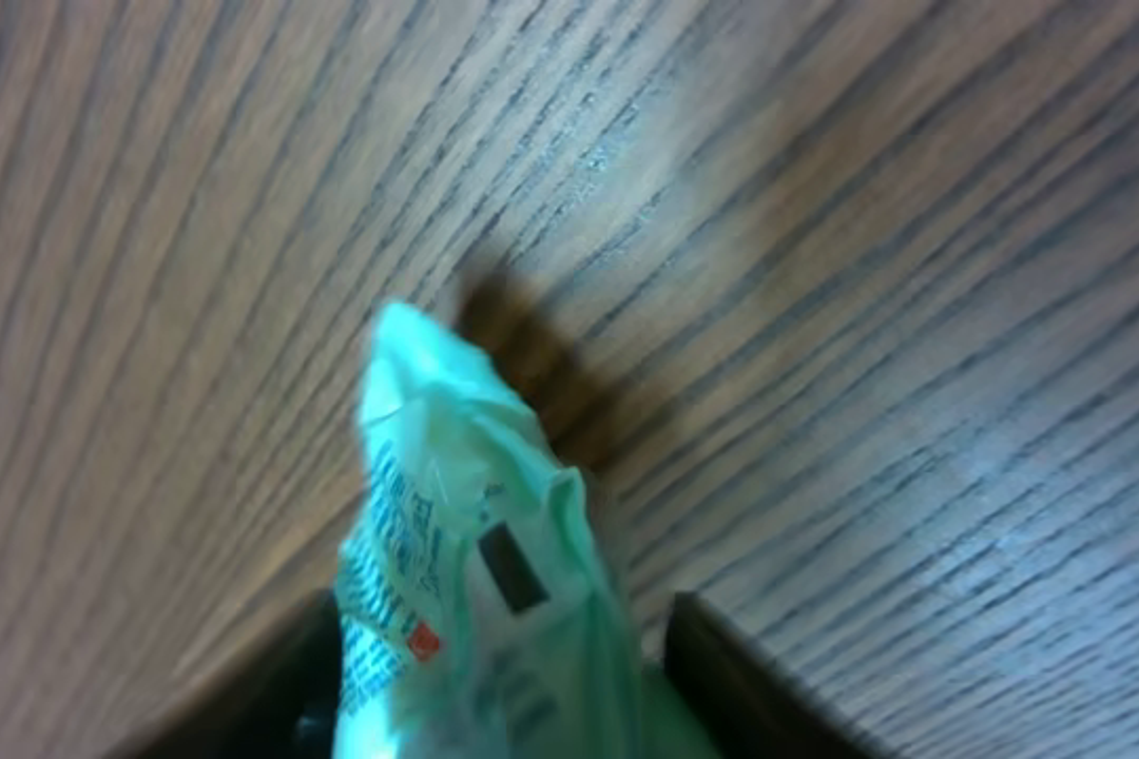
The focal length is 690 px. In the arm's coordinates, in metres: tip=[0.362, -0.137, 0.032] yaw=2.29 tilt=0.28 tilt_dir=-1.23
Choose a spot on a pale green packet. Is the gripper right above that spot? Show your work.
Pale green packet: pixel (490, 644)
Going straight down, the gripper lands at: (498, 627)
Error right in the picture ≈ 0.002 m
Error up in the picture ≈ 0.007 m (measured parallel to the ground, though from here the point appears below the landing spot)
Picture right, in the arm's axes = (cos(yaw), sin(yaw)) = (cos(2.29), sin(2.29)) = (-0.659, 0.752)
Picture up, in the arm's axes = (-sin(yaw), cos(yaw)) = (-0.752, -0.659)
Move = error right × picture right + error up × picture up = 0.002 × (-0.659, 0.752) + 0.007 × (-0.752, -0.659) = (-0.007, -0.003) m
Goal = tip + move = (0.362, -0.137) + (-0.007, -0.003) = (0.355, -0.140) m
Distance to move = √((-0.007)² + (-0.003)²) = 0.008 m
Lined up (within 0.02 m)? 0.008 < 0.02, so yes
